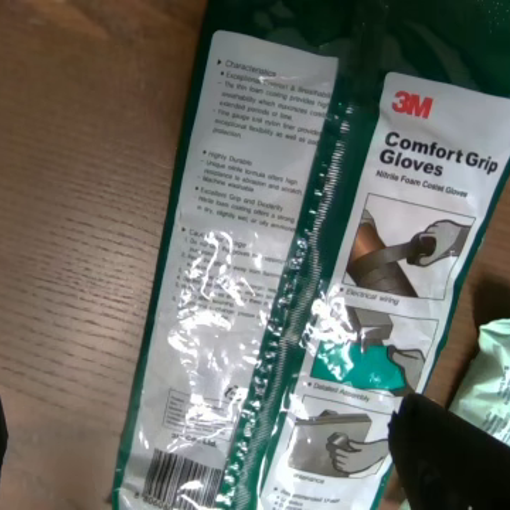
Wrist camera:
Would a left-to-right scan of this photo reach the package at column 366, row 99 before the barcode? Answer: no
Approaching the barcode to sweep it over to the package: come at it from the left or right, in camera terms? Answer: left
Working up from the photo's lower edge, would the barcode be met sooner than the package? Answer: yes
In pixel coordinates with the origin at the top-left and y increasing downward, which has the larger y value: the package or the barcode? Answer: the barcode
